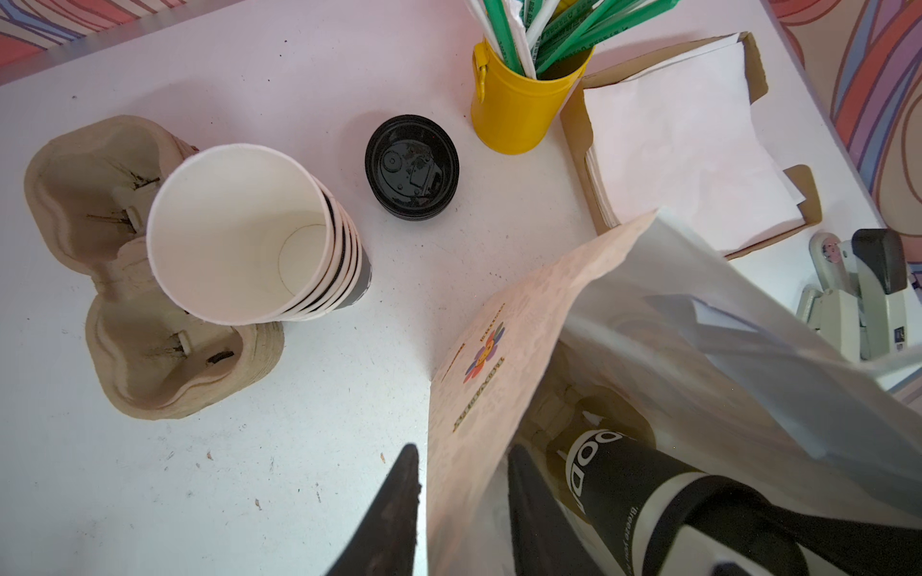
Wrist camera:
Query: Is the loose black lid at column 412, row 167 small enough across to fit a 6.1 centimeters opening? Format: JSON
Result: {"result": false}
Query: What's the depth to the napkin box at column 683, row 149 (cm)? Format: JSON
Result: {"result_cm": 35}
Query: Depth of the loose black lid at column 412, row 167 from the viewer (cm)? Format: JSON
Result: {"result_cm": 33}
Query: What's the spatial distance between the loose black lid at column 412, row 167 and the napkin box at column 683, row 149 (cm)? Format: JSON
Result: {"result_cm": 29}
